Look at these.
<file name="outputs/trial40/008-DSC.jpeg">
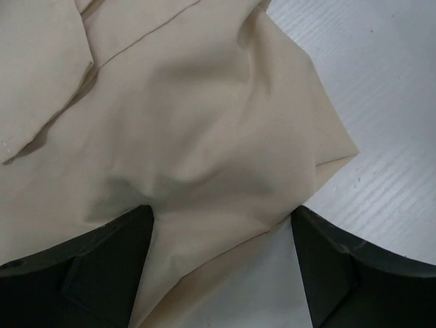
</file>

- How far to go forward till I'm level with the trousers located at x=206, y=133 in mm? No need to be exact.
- 16 mm
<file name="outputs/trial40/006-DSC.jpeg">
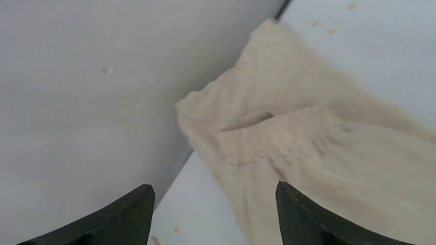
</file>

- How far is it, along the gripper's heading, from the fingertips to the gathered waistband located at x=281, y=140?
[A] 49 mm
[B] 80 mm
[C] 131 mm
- C
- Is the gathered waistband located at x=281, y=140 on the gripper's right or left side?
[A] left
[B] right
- B
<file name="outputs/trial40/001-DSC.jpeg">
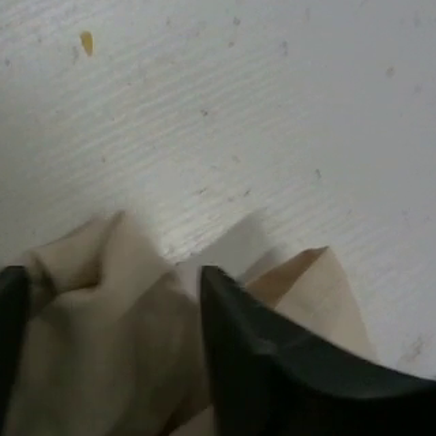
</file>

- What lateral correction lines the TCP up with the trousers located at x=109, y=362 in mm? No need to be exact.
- Left 3 mm
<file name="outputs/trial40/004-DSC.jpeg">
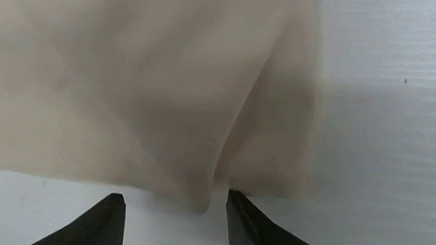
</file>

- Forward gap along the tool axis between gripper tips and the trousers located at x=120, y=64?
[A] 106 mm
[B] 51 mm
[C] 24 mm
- B
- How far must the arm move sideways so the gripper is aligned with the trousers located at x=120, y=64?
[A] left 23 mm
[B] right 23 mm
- A
